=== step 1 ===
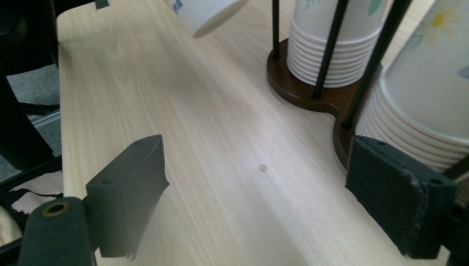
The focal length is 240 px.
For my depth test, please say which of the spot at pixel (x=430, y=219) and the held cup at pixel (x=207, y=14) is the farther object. The held cup at pixel (x=207, y=14).
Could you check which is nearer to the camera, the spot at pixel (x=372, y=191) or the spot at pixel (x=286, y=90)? The spot at pixel (x=372, y=191).
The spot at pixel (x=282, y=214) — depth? 6.5 in.
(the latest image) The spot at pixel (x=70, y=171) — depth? 8.1 in.
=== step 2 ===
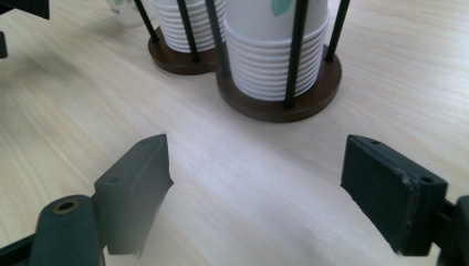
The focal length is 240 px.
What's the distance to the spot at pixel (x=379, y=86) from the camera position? 7.8 in.
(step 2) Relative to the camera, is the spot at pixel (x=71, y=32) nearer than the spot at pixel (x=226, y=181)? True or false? False.
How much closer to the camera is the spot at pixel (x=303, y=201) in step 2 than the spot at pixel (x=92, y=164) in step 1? 2.1 in.
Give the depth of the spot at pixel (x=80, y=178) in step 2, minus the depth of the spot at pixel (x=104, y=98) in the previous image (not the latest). -2.9 in.
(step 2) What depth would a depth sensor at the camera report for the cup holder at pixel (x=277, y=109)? 7.2 in.
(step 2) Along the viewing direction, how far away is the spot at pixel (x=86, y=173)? 7.3 in.
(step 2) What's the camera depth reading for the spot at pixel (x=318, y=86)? 7.5 in.
